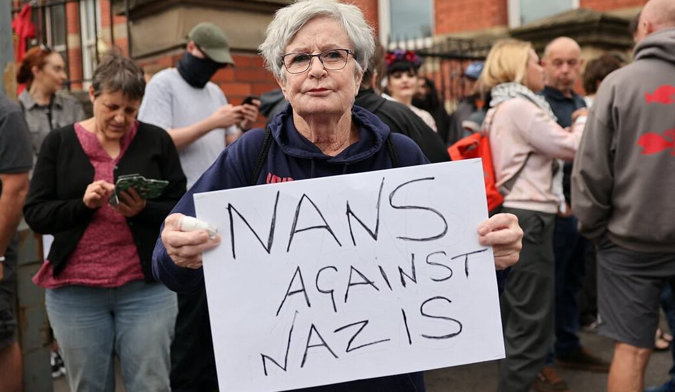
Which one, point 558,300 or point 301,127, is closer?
point 301,127

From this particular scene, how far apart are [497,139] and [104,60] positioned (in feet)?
6.93

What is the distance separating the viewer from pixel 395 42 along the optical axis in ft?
38.3

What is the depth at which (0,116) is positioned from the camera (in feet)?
11.1

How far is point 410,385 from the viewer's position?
1.93m

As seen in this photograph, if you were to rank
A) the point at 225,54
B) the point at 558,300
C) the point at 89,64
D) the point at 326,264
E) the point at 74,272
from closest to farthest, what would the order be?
the point at 326,264 < the point at 74,272 < the point at 225,54 < the point at 558,300 < the point at 89,64

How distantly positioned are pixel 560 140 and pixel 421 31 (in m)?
8.63

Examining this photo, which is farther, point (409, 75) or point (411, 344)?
point (409, 75)

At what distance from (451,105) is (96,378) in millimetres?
7454

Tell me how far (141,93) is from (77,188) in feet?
1.65

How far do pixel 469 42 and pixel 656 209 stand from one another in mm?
6470

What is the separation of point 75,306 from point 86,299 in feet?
0.18

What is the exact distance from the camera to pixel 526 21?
11.0 meters

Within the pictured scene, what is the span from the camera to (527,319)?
3.86 metres

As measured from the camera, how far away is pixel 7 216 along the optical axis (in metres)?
3.39

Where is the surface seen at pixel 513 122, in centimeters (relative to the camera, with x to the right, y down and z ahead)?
(96, -40, 388)

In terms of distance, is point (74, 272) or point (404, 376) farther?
point (74, 272)

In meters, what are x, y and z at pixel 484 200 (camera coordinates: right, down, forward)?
(0.37, 0.01, 1.77)

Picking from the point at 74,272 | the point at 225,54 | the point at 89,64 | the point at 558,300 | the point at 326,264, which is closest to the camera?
the point at 326,264

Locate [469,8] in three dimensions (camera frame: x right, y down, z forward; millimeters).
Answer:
(2063, -2946, 11061)

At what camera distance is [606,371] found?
485cm

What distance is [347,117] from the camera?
197 cm

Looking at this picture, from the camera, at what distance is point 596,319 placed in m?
6.04
